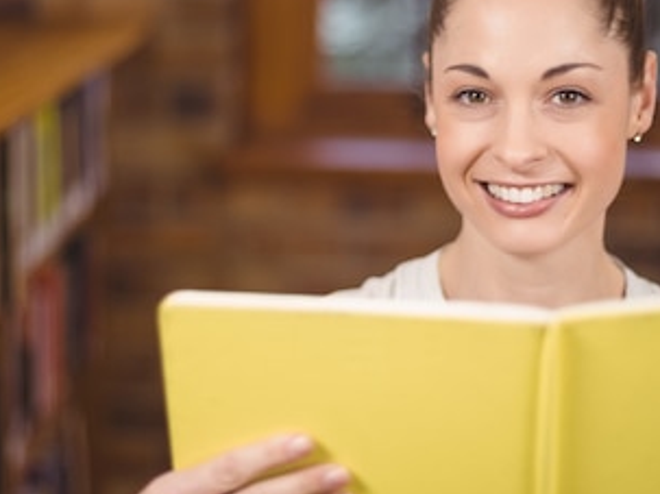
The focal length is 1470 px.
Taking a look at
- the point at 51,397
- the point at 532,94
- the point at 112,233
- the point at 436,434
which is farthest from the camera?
the point at 112,233

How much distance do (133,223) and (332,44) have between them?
0.54m

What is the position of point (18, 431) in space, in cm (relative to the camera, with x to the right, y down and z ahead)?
(-48, 29, 229)

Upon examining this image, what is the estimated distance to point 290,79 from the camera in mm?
2948

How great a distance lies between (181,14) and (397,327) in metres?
1.94

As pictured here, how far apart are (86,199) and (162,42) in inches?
14.1

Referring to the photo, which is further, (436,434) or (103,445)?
(103,445)

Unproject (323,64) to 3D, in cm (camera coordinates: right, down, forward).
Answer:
(-1, -37, 297)

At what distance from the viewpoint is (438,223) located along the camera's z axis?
9.39 feet

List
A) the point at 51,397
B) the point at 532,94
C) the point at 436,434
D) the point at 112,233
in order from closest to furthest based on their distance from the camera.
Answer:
1. the point at 436,434
2. the point at 532,94
3. the point at 51,397
4. the point at 112,233

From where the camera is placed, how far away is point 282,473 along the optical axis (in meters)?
1.06

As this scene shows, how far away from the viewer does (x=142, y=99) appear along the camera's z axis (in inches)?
113

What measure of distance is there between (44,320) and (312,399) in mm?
1485

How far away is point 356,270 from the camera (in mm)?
2907

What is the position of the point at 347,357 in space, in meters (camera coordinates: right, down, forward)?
(0.01, 0.08, 1.01)

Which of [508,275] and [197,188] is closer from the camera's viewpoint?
[508,275]

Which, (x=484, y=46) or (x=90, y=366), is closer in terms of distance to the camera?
(x=484, y=46)

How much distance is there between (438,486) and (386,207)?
1845 millimetres

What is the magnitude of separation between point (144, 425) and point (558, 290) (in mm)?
1777

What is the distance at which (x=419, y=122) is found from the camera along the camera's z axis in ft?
9.69

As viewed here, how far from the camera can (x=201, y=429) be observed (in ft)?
3.43

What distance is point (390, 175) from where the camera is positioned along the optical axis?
9.25 feet

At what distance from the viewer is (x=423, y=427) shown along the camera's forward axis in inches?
40.7
